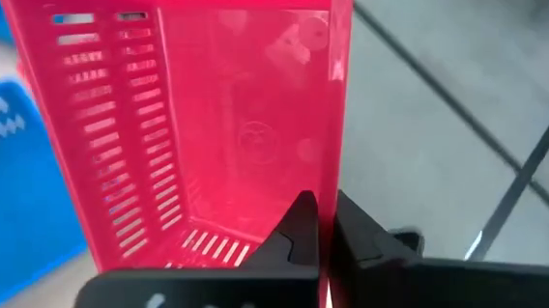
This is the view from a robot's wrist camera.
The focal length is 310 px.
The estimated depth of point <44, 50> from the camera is 12.0 cm.
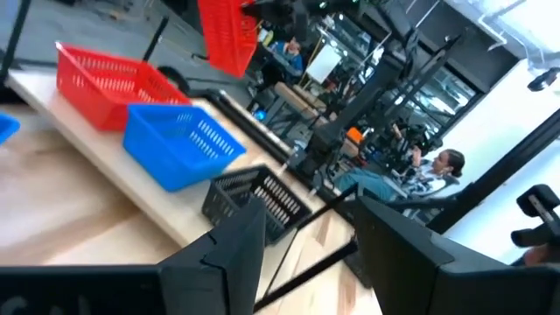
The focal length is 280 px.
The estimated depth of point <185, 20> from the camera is 508.1 cm.
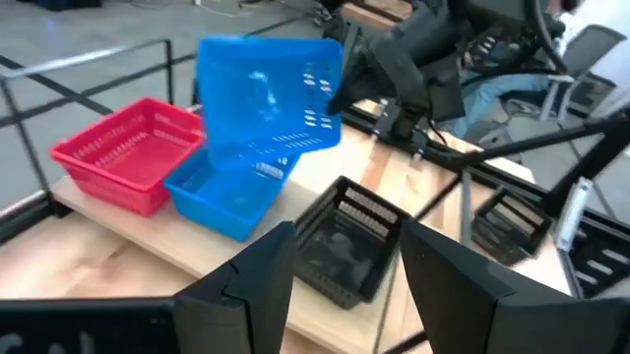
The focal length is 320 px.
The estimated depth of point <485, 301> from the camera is 6.1 cm.
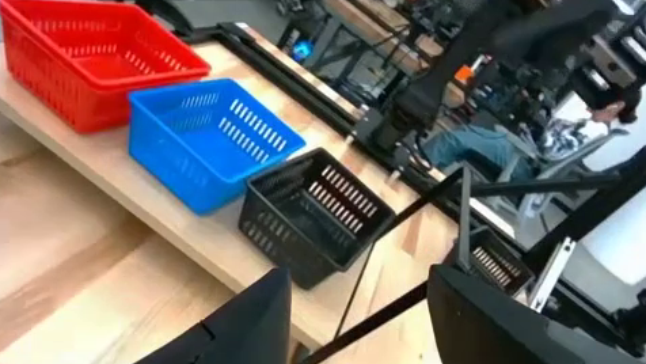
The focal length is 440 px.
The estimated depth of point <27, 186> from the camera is 36.0 cm.
